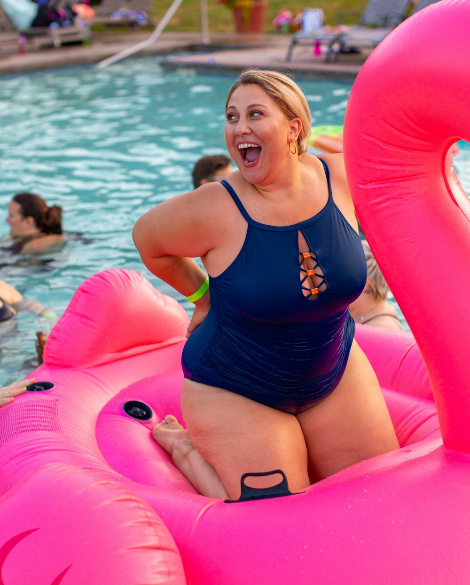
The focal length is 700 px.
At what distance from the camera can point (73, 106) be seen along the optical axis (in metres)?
10.3

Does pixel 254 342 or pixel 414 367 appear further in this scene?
pixel 414 367

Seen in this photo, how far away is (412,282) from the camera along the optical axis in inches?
70.4

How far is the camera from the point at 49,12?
594 inches

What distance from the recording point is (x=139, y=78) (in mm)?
12039

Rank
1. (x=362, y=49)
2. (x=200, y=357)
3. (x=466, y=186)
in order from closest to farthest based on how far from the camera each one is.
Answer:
1. (x=200, y=357)
2. (x=466, y=186)
3. (x=362, y=49)

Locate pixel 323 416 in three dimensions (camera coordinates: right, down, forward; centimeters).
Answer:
(27, 38, 213)

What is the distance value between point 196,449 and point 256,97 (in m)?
1.10

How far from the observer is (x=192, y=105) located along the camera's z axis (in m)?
10.0

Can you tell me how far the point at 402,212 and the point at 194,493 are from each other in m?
1.08

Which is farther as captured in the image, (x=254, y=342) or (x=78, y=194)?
(x=78, y=194)

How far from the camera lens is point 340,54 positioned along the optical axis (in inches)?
463

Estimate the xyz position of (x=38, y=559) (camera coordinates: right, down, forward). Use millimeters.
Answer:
(-438, 595, 1561)

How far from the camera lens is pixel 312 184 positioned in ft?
6.70

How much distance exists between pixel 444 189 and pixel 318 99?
852cm

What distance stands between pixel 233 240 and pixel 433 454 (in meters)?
0.78

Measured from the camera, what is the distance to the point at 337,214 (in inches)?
78.7

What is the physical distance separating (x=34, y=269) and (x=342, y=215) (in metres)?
3.54

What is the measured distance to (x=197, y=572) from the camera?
1.71 meters

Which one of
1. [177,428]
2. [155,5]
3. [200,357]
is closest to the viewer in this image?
[200,357]

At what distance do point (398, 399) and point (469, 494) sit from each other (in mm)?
858

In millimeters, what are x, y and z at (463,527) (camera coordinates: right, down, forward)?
(527, 542, 1610)

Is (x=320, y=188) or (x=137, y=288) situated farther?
(x=137, y=288)
